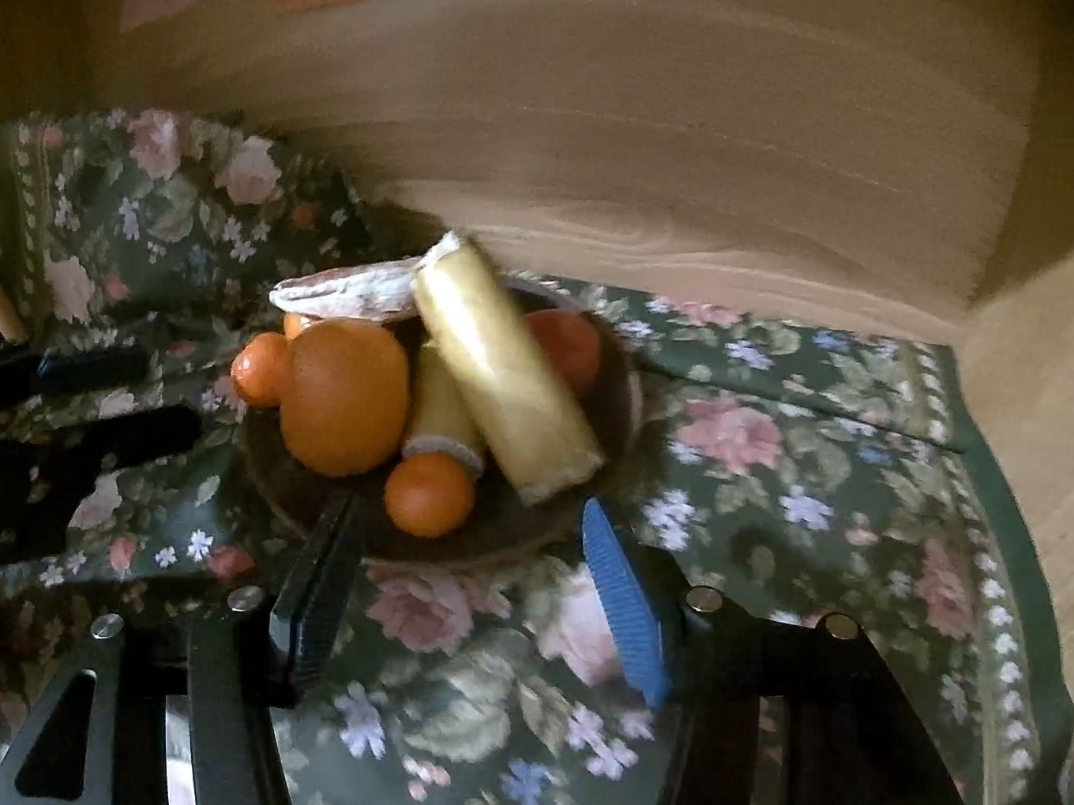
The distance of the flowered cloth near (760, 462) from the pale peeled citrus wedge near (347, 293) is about 0.212 m.
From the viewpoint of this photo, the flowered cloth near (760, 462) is 0.209 m away.
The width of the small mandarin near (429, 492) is 0.034 m.
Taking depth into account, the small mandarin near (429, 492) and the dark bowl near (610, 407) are 0.098 m apart.
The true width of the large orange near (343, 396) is 0.052 m.
